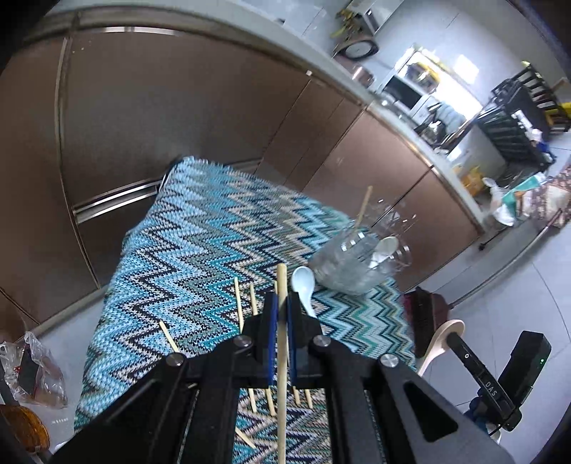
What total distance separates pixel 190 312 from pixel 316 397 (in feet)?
0.705

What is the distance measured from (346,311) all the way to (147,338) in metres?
0.337

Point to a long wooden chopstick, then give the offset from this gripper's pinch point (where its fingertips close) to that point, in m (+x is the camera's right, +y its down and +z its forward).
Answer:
(282,357), offset (0.000, 0.034, -0.013)

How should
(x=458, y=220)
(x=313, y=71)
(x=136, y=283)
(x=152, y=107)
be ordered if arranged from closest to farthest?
(x=136, y=283), (x=152, y=107), (x=313, y=71), (x=458, y=220)

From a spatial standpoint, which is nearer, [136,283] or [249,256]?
[136,283]

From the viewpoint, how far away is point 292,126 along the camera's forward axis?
2.106 feet

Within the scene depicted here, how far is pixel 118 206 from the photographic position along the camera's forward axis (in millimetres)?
354

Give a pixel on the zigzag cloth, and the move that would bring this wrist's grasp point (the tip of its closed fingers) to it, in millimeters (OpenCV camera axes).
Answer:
[199, 256], offset (-124, -11, 182)

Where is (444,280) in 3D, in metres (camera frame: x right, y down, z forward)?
(0.829, 0.202, 0.884)

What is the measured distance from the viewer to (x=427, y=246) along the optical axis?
1.012 meters

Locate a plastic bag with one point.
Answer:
(36, 370)

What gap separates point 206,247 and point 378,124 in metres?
1.035

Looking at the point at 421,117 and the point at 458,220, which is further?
the point at 421,117

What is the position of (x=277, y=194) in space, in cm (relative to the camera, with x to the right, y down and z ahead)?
(-1.1, -10.6, 49.9)

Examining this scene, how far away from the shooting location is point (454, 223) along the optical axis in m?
0.874

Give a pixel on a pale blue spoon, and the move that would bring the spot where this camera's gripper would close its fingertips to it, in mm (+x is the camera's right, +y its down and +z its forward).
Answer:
(303, 286), offset (36, 41, 231)

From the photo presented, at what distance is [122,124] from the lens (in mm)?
240

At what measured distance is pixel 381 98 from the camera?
2.940 feet

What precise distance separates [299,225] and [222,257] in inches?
7.88

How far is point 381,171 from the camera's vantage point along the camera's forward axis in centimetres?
101.6

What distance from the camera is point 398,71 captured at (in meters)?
1.075
